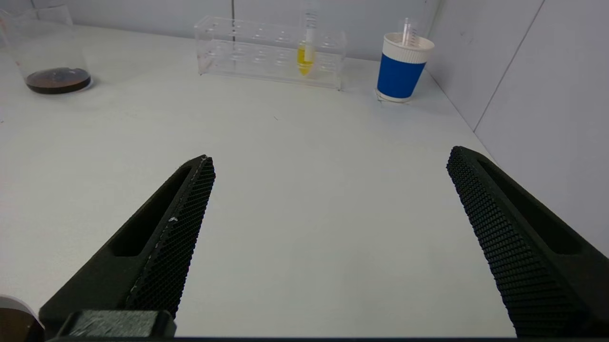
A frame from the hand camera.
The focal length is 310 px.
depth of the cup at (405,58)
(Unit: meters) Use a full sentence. The cup at (405,58) lies at roughly 0.456 m from the camera.
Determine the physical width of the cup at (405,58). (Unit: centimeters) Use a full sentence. In reality, the cup at (405,58) is 6.2 cm wide.
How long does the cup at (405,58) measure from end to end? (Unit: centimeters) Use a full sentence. In real life, the cup at (405,58) is about 8.9 cm long.
